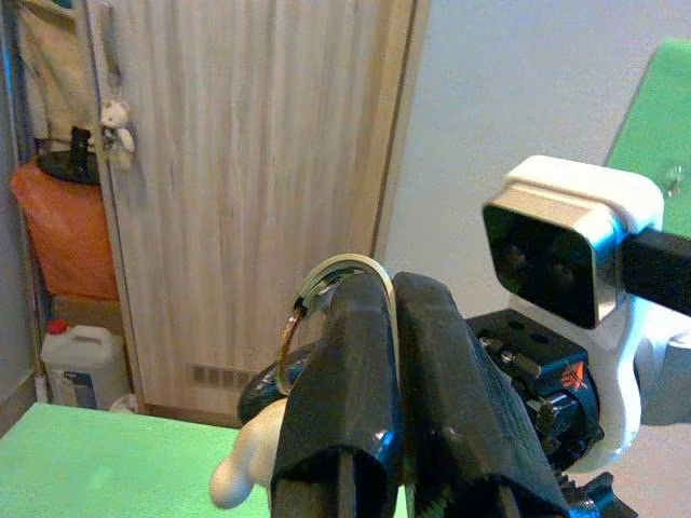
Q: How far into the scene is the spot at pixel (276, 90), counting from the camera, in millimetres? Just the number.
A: 731
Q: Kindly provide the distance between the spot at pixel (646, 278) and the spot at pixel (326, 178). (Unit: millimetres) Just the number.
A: 709
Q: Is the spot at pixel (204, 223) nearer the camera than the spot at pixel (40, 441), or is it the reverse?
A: spot at pixel (40, 441)
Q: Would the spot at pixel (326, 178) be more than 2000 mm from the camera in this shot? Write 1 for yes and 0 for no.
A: 0
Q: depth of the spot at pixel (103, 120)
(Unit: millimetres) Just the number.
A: 724
